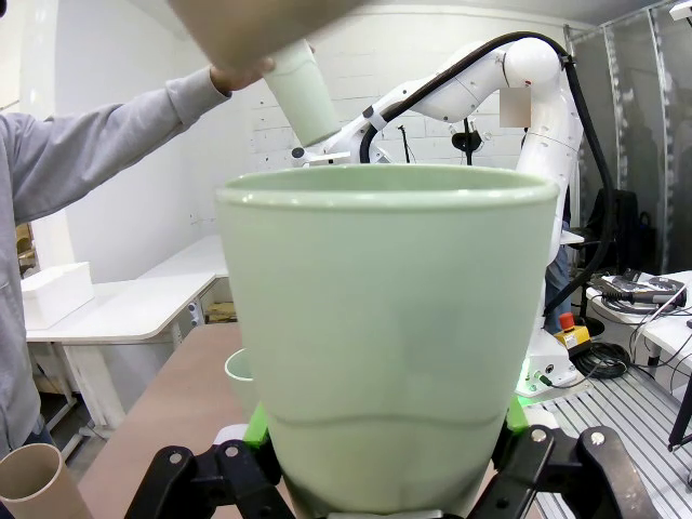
Input: Estimate depth: the point at [497, 388]. Reply in plain English.
Output: In camera coordinates, the point at [497, 388] has a depth of 0.08m.
Input: I'm trying to figure out how much farther back the point at [156, 83] is than the point at [60, 21]. Any idea? Reply in plain English.
Output: From the camera, the point at [156, 83] is more distant than the point at [60, 21] by 1.25m.
Input: What is the depth separation between the point at [88, 463] and the point at [641, 124], the farther of the two? Reply in plain English.
Output: In this image, the point at [641, 124] is behind the point at [88, 463] by roughly 0.92m.
Input: Quick check: how far is the point at [156, 83] from the point at [88, 463]? Reply in plain English.
Output: The distance of the point at [156, 83] from the point at [88, 463] is about 2.64m.
Input: Estimate depth: the point at [316, 391]. Reply in plain English.
Output: The point at [316, 391] lies at roughly 0.08m from the camera.
Input: distance camera the point at [268, 358]
Reply in plain English.
Output: Measured from the camera, the point at [268, 358] is 0.08m away.
